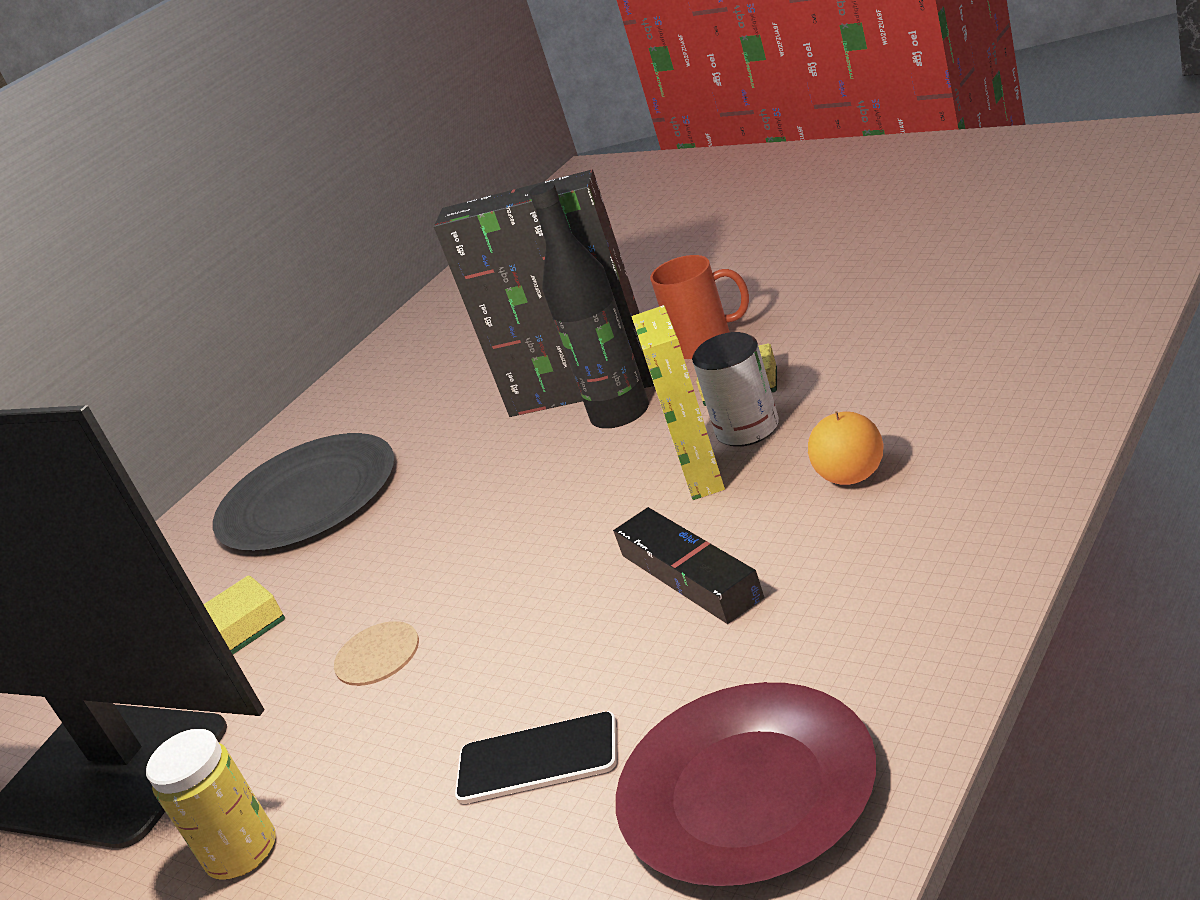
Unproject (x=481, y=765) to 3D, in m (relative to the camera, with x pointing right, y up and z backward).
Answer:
(-0.106, -0.282, -1.247)

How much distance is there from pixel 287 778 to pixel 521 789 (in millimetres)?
255

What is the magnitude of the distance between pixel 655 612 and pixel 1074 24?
11.368 feet

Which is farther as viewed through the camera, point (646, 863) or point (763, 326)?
point (763, 326)

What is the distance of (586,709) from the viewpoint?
1.280m

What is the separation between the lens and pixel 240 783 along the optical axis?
1.215m

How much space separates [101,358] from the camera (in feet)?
5.770

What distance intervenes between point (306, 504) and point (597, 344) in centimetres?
42.9

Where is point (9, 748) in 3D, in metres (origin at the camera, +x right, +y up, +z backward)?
(-0.637, -0.322, -1.507)

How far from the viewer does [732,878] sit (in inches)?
41.33

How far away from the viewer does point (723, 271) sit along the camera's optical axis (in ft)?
5.692

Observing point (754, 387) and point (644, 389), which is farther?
point (644, 389)

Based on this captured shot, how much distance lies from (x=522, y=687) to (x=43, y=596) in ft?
1.450

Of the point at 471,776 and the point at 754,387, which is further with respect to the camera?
the point at 754,387

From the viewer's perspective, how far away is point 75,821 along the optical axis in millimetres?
1353

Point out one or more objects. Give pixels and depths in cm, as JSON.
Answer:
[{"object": "box", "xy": [678, 401], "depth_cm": 144.3}, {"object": "monitor", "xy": [97, 633], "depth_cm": 125.2}]

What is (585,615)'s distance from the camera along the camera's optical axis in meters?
1.396

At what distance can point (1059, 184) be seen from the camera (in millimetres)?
1861
